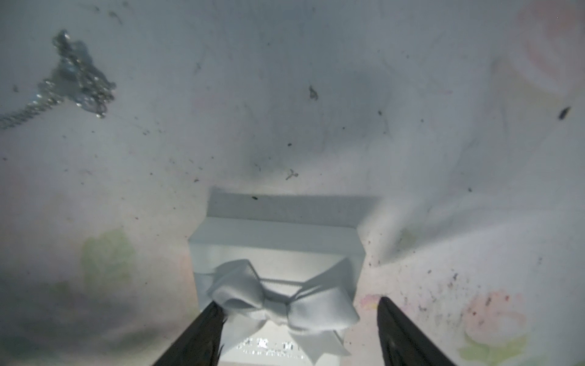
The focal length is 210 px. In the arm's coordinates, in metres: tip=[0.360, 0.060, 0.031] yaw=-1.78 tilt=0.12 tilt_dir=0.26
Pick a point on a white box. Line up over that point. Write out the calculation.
White box: pixel (278, 247)
Spot straight below the gripper: (296, 307)
Error right in the picture: about -0.007 m
Error up in the picture: about 0.030 m
Picture right, in the arm's axes = (cos(yaw), sin(yaw)) = (cos(-1.78), sin(-1.78)) = (-0.208, -0.978)
Picture up, in the arm's axes = (-sin(yaw), cos(yaw)) = (0.978, -0.208)
Move = error right * picture right + error up * picture up = -0.007 * (-0.208, -0.978) + 0.030 * (0.978, -0.208) = (0.031, 0.001) m
Goal = tip + move = (0.360, 0.060) + (0.031, 0.001) = (0.391, 0.061) m
Length of the move = sqrt(0.031^2 + 0.001^2) = 0.031 m
Lined up to begin with (within 0.02 m)? 0.031 >= 0.02, so no
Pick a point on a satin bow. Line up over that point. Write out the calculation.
Satin bow: pixel (281, 300)
Spot straight below the gripper: (296, 307)
Error right in the picture: about -0.007 m
Error up in the picture: about 0.007 m
Picture right, in the arm's axes = (cos(yaw), sin(yaw)) = (cos(-1.78), sin(-1.78)) = (-0.208, -0.978)
Picture up, in the arm's axes = (-sin(yaw), cos(yaw)) = (0.978, -0.208)
Move = error right * picture right + error up * picture up = -0.007 * (-0.208, -0.978) + 0.007 * (0.978, -0.208) = (0.008, 0.005) m
Goal = tip + move = (0.360, 0.060) + (0.008, 0.005) = (0.368, 0.065) m
Length of the move = sqrt(0.008^2 + 0.005^2) = 0.009 m
Lined up to begin with (within 0.02 m)? 0.009 < 0.02, so yes
